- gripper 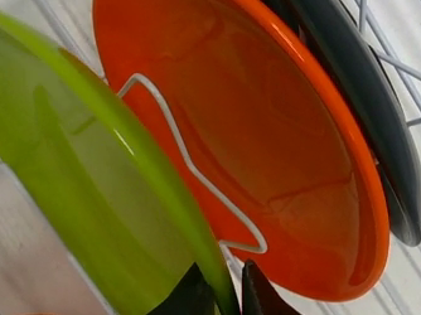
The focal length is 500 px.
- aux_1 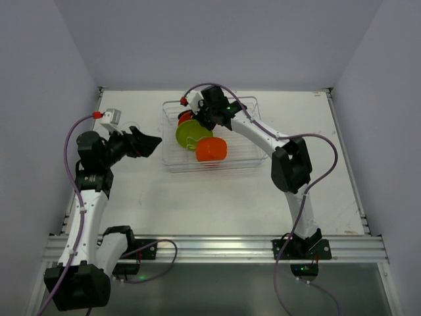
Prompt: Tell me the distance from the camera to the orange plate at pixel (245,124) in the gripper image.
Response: 18.6 cm

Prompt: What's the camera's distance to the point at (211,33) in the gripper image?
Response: 16.8 cm

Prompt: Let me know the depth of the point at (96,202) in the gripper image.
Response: 20.6 cm

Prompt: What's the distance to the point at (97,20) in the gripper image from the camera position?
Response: 20.5 cm

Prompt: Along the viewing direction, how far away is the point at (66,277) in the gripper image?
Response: 25.5 cm

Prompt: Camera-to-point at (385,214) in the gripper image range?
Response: 13.7 cm

